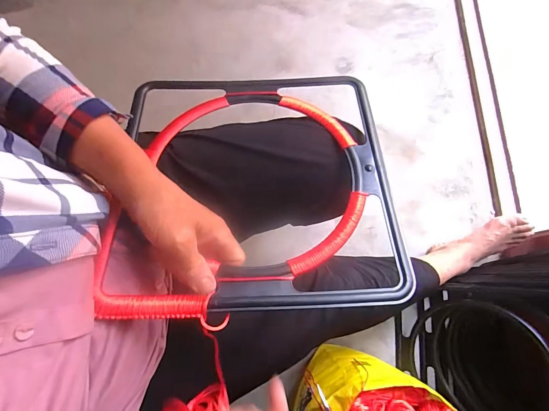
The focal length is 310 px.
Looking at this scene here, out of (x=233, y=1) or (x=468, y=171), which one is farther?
(x=233, y=1)

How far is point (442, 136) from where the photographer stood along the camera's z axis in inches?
34.01

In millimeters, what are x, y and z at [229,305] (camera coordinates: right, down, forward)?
(-43, 95, 296)

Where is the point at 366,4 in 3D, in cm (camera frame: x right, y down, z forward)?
(28.7, -62.5, 96.9)

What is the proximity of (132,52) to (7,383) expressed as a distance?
100.8cm

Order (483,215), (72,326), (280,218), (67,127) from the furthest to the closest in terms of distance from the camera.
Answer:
(483,215) → (280,218) → (67,127) → (72,326)

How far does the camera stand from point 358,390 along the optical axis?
1.581 feet

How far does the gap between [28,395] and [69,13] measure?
1.089 meters

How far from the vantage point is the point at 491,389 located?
0.611 meters

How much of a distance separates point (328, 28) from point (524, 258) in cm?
79.7

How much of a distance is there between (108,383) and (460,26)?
1213 mm

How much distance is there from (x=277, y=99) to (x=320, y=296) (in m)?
0.273

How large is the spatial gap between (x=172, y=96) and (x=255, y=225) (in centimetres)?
21.9

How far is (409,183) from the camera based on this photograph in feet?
2.724

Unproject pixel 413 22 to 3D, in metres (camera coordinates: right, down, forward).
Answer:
(0.425, -0.562, 0.955)

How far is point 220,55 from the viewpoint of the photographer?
3.165ft

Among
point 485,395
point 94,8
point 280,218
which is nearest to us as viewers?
point 280,218

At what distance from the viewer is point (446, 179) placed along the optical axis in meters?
0.839

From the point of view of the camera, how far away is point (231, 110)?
43.6 cm

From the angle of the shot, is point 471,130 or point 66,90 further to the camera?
point 471,130

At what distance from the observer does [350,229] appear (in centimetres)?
34.3

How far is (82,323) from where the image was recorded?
255mm

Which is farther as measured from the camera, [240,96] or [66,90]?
[240,96]
